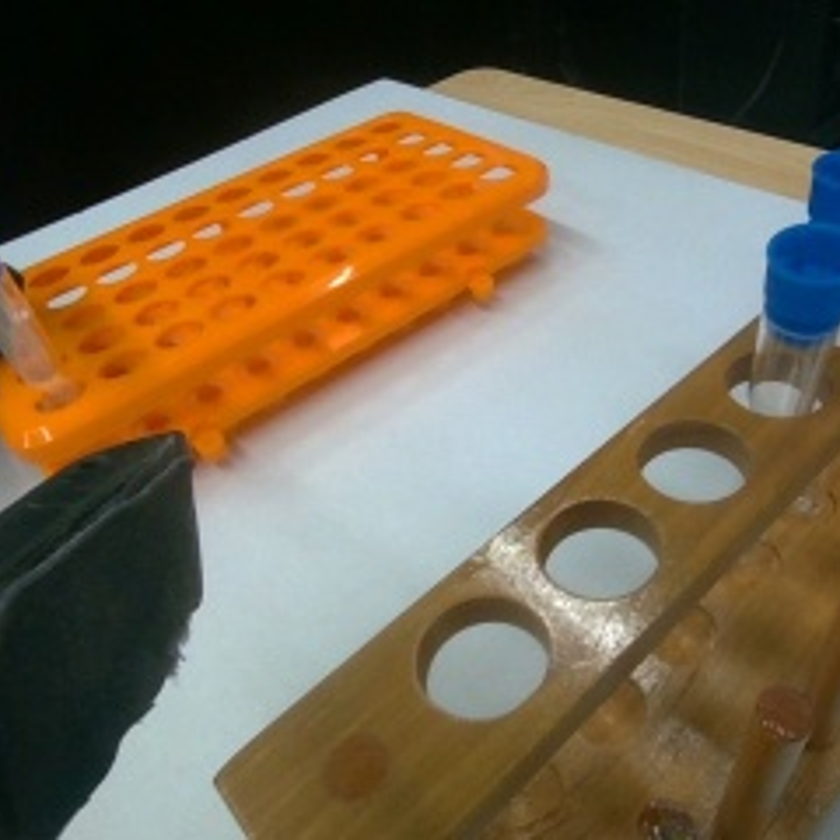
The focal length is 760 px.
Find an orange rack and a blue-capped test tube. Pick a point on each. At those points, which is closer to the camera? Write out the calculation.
Orange rack: pixel (215, 306), depth ≈ 29.2 cm
Blue-capped test tube: pixel (817, 253), depth ≈ 14.0 cm
Compare the depths: 14.0 < 29.2
Answer: blue-capped test tube
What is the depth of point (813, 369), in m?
0.150
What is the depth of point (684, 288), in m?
0.343
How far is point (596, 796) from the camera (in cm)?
17.7
